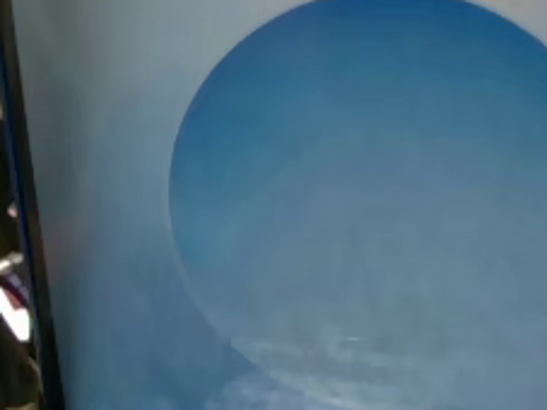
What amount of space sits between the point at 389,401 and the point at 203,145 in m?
0.03

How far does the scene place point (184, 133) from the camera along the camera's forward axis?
3.10 inches

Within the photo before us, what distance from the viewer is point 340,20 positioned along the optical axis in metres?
0.07

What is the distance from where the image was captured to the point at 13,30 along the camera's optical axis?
80 mm

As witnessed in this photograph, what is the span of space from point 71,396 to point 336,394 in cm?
3.0

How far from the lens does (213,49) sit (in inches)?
2.96

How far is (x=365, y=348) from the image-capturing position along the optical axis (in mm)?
83

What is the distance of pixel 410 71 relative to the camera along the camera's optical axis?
72 millimetres

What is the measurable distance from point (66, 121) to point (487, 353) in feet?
0.16

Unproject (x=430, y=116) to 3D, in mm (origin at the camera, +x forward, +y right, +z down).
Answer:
(73, 15, -8)

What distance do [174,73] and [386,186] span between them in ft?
0.08

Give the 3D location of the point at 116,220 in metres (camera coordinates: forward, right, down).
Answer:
(0.084, -0.016, 0.002)

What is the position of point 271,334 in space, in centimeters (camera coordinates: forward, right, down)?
(8.5, 0.0, 1.4)

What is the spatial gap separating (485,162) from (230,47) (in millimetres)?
27

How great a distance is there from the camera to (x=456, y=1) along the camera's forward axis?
0.227 feet

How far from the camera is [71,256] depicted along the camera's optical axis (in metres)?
0.09

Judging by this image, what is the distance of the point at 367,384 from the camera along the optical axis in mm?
85

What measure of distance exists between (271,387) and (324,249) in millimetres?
18
